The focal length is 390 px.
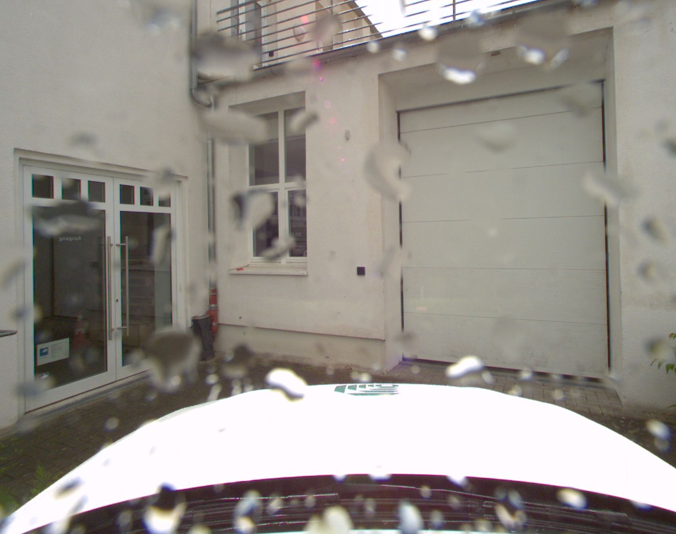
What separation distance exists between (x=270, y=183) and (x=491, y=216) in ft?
10.6

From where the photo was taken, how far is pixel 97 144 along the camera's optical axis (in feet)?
15.0

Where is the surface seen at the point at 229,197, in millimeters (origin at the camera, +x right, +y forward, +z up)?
(-1597, 5916, 1037)

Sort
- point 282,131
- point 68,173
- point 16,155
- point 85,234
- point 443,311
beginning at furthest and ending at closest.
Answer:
point 85,234 > point 282,131 > point 443,311 > point 68,173 > point 16,155

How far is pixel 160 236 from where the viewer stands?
715 centimetres

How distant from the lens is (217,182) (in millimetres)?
5964

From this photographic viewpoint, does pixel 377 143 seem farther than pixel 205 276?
No

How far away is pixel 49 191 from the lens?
14.1 feet

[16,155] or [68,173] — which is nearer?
[16,155]

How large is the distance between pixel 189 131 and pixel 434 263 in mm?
3953

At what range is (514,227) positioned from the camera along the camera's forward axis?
15.5ft

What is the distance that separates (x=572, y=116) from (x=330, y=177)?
3009 mm

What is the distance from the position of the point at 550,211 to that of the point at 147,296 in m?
6.20

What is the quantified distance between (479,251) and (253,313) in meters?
3.25

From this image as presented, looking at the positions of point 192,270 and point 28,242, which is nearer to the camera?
point 28,242

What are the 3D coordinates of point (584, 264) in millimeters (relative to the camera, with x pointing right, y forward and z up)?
(2867, 4422, 34)

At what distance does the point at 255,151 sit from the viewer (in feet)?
20.8

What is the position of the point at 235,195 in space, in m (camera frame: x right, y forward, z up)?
(-1.53, 6.01, 1.09)

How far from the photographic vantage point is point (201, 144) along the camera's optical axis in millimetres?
5943

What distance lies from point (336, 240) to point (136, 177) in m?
2.67

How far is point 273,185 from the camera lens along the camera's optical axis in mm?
7263

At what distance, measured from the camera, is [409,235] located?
211 inches

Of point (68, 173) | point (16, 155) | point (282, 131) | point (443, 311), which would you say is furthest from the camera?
point (282, 131)
